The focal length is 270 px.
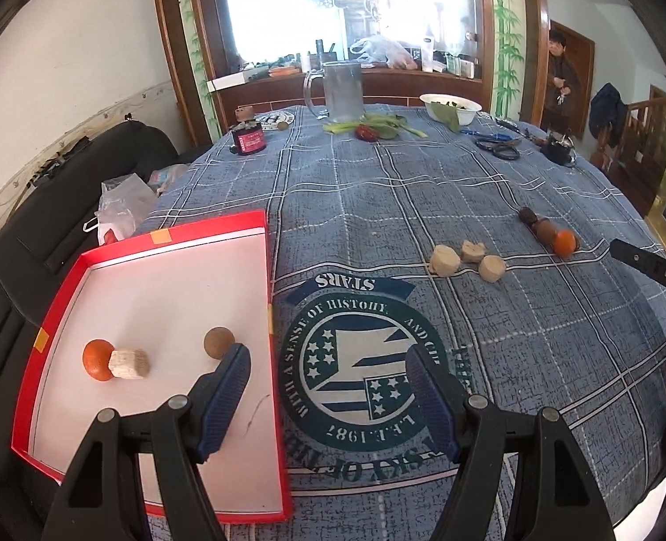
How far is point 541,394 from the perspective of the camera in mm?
136

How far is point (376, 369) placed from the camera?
6.68 inches

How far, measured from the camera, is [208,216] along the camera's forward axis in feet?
1.06

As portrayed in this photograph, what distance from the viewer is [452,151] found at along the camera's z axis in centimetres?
39.6

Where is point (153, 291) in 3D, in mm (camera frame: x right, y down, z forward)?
(-175, 20, 225)

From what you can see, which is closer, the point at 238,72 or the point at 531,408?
the point at 531,408

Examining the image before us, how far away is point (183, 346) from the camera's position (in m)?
0.18

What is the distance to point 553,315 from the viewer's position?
0.587 ft

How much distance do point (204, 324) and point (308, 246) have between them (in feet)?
0.39

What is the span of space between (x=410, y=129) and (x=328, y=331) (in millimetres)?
475

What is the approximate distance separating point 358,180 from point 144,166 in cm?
113.4

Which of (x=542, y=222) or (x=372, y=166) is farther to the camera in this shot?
(x=372, y=166)

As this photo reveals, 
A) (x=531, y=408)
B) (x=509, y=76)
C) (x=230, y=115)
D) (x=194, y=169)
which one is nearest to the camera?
(x=531, y=408)

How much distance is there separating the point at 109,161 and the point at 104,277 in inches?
38.68

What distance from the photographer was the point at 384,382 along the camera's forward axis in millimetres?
164

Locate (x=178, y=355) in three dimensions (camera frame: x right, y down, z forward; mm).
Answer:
(-118, 65, 177)

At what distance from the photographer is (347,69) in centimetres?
42.4

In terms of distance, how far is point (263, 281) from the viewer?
0.757 ft

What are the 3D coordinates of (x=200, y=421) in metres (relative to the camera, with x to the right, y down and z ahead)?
(-0.039, 0.044, 0.064)

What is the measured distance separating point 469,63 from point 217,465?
1223 mm

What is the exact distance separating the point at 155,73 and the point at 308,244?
172.3 centimetres

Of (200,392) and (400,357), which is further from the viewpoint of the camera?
(400,357)

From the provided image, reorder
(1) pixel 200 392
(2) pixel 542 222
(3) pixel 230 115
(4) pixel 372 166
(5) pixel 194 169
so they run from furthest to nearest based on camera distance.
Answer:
(3) pixel 230 115, (5) pixel 194 169, (4) pixel 372 166, (2) pixel 542 222, (1) pixel 200 392
